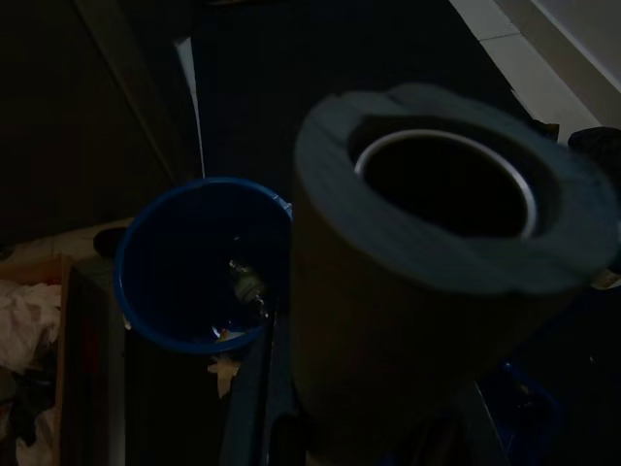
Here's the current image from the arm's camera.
(1) I need to know if the spot at pixel (238, 303) is closer than 200 cm to the camera.
Solution: Yep
(2) What distance separates the spot at pixel (565, 74) from the camera? Tell me briefly.
Solution: Depth: 109.3 cm.
(3) Where along the depth axis is the spot at pixel (191, 101), counting from the camera? Tell me briefly.
Solution: 108.5 cm.
(4) In three-dimensional space, how far apart are the spot at pixel (565, 74) and the spot at pixel (238, 303)? Tell me briefly.
Solution: Around 107.6 cm, point to point.
(5) Give me the direct distance from the spot at pixel (191, 101) to the spot at pixel (41, 306). Answer in a sentence.
Solution: It comes to 62.9 cm.
(6) Is the spot at pixel (105, 334) nearer to the camera than the spot at pixel (233, 436), or the other way round? Answer in a sentence.
Solution: The spot at pixel (233, 436) is nearer the lens.
(7) Report the depth value at the spot at pixel (487, 56). Answer in a sentence.
Solution: The camera is 117.0 cm from the spot at pixel (487, 56).
(8) Could you estimate how far the spot at pixel (41, 306) is from the camera? Tell me briefly.
Solution: 75.6 cm or so.
